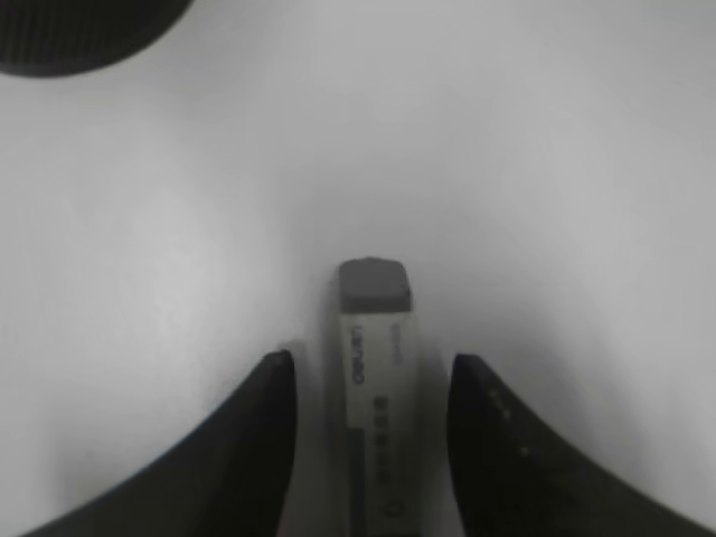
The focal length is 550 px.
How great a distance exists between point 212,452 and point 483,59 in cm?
10.2

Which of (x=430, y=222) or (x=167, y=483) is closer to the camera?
(x=167, y=483)

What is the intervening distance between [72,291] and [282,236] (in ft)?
0.15

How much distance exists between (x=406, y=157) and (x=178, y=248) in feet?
0.18

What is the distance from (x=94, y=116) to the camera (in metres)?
0.12

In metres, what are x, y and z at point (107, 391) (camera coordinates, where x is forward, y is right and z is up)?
(0.114, -0.051, -0.029)

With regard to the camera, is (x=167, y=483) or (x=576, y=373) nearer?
(x=167, y=483)

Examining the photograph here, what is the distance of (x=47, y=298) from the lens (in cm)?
11.5

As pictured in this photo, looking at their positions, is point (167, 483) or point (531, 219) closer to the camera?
point (167, 483)

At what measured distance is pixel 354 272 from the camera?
0.377ft

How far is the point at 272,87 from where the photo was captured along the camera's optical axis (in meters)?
0.12

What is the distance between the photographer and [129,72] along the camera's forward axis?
12.3 cm

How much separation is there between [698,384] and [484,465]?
0.206 feet

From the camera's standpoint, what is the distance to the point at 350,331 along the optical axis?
104 mm

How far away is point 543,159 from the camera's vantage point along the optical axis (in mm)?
127

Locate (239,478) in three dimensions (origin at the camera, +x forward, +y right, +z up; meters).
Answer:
(0.077, -0.016, -0.032)

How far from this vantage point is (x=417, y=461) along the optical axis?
0.341 feet
